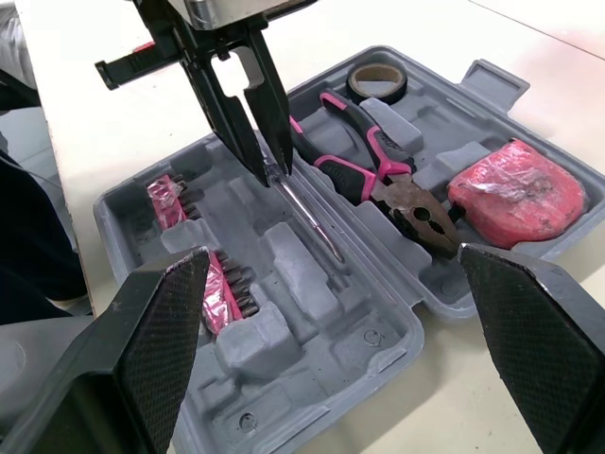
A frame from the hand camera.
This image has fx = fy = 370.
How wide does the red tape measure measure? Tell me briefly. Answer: Probably around 5.8cm.
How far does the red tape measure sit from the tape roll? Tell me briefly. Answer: Approximately 13.9cm.
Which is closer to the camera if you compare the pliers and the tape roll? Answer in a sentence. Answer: It's the pliers.
